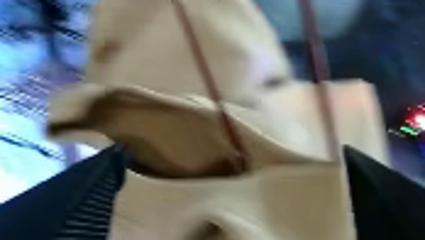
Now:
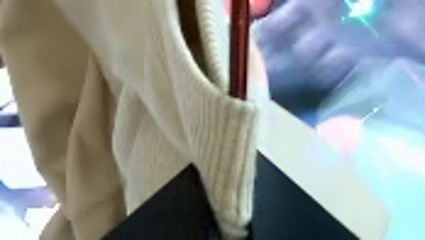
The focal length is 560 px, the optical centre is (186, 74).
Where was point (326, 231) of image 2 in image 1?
on the gripper
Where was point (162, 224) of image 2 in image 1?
on the gripper
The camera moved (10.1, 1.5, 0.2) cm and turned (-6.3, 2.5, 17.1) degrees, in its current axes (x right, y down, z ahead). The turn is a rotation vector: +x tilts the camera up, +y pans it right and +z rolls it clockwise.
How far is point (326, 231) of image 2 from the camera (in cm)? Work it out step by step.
Match in image 1: it moves with the camera, so can't triangulate
Depth ≈ 11.0 cm
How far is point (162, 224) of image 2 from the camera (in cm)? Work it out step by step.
Match in image 1: it moves with the camera, so can't triangulate
Depth ≈ 11.1 cm
